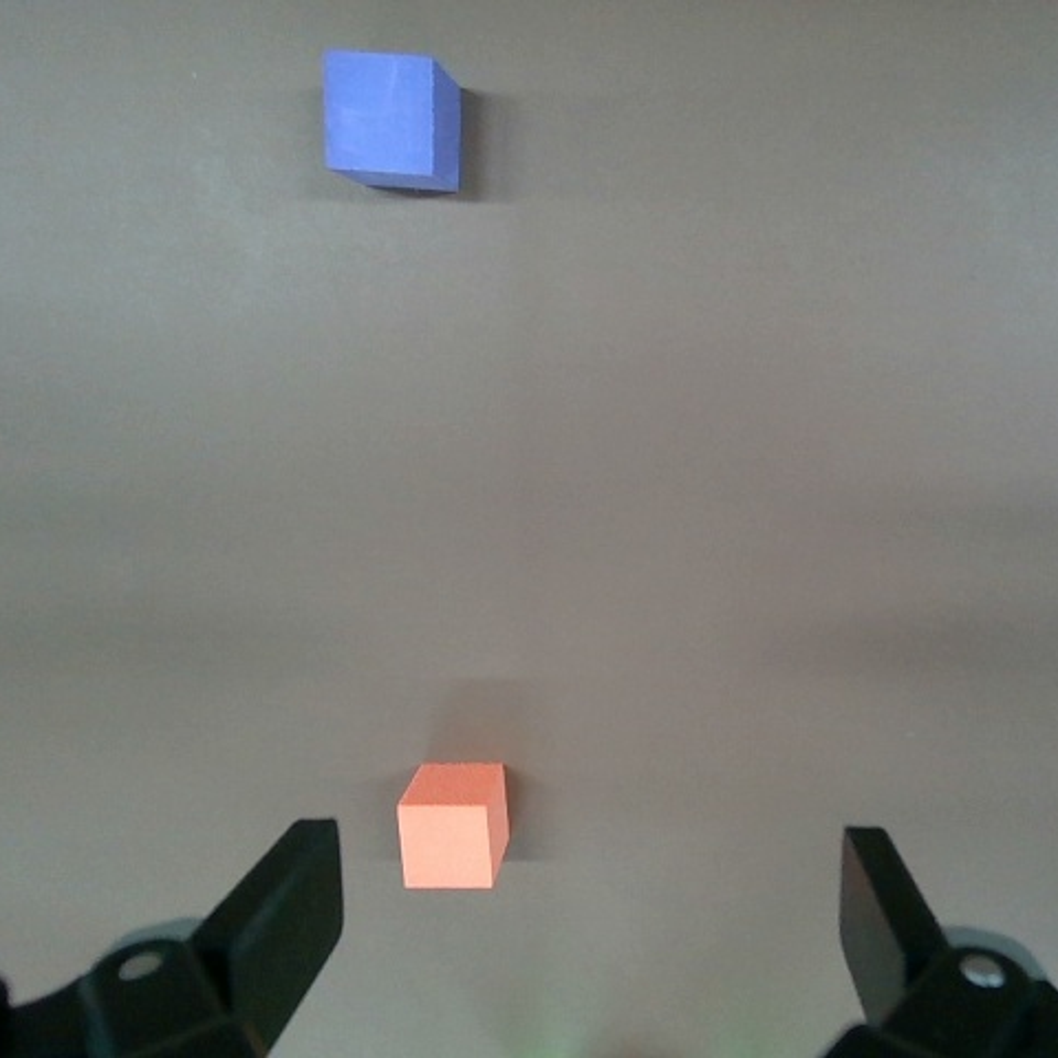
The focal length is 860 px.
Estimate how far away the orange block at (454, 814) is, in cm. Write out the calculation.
True size: about 8.4 cm
Opposite edges: (454, 763), (454, 889)
Size in the image = 889 - 763 = 126 px
Distance = focal length * true size / size in the image = 860 * 8.4 / 126 = 57.3 cm
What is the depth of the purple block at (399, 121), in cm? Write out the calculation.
True size: about 7.7 cm
Opposite edges: (325, 121), (461, 121)
Size in the image = 461 - 325 = 136 px
Distance = focal length * true size / size in the image = 860 * 7.7 / 136 = 48.7 cm
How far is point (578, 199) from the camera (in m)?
0.521
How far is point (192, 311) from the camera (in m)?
0.539
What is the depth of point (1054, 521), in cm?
56.7
